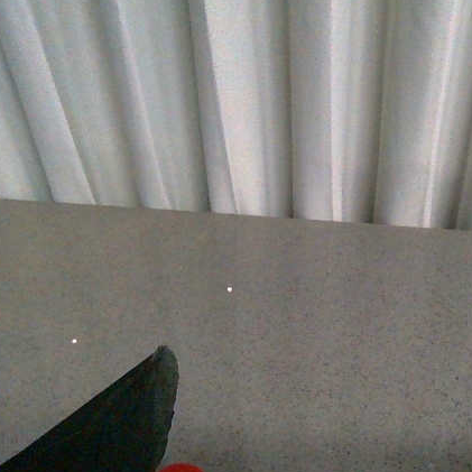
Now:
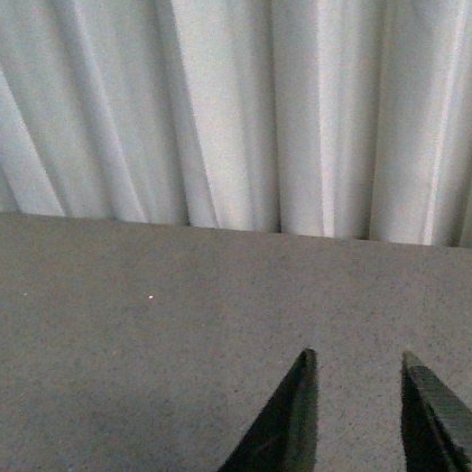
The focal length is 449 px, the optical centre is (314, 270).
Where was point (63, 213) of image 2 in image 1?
[94, 201]
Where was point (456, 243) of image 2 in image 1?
[453, 226]
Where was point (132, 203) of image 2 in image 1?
[158, 191]
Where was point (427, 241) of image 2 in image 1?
[427, 224]
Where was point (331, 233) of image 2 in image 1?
[339, 218]
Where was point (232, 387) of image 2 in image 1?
[258, 336]
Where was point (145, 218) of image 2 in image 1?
[169, 205]
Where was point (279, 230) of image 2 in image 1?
[292, 216]
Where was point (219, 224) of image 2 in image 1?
[237, 210]
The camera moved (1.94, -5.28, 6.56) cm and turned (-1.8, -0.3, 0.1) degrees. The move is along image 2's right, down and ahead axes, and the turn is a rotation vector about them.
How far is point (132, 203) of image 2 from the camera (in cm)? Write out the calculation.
In image 1: (158, 191)
Lens distortion: small
Corrected for the turn = (158, 191) rotated by (1.8, 0.3, -0.1) degrees = (160, 177)
Shift in x = 160 - 132 = 28 px
Pixels from centre = 160 - 314 = -154 px
Depth = (focal length * move right - pixels from centre * move ahead) / shift = (449 * 1.94 - (-154) * 6.56) / 28 = (871.06 - (-1010.24)) / 28 = 1881.3 / 28 = 67.2 cm
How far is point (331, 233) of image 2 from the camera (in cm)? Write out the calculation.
In image 1: (339, 218)
Lens distortion: small
Corrected for the turn = (339, 218) rotated by (1.8, 0.3, -0.1) degrees = (341, 204)
Shift in y = 204 - 233 = -29 px
Pixels from centre = 204 - 270 = -66 px
Depth = (focal length * move down - pixels from centre * move ahead) / shift = (449 * (-5.28) - (-66) * 6.56) / (-29) = (-2370.72 - (-432.96)) / (-29) = -1937.76 / (-29) = 66.8 cm
